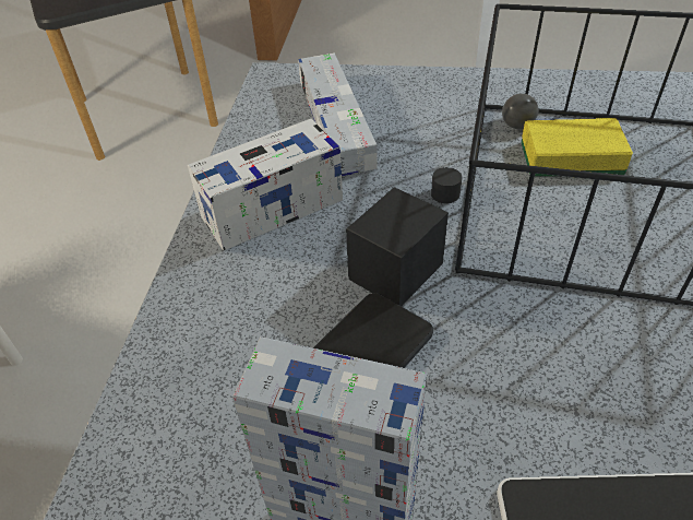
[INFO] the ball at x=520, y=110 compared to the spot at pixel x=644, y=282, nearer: the spot at pixel x=644, y=282
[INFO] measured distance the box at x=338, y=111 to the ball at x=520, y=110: 20.2 centimeters
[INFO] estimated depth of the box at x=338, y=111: 73.0 centimeters
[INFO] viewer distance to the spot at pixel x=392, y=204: 56.7 centimeters
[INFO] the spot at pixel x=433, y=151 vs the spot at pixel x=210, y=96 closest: the spot at pixel x=433, y=151
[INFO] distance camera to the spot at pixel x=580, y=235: 53.3 centimeters
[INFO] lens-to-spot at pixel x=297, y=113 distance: 79.4 centimeters
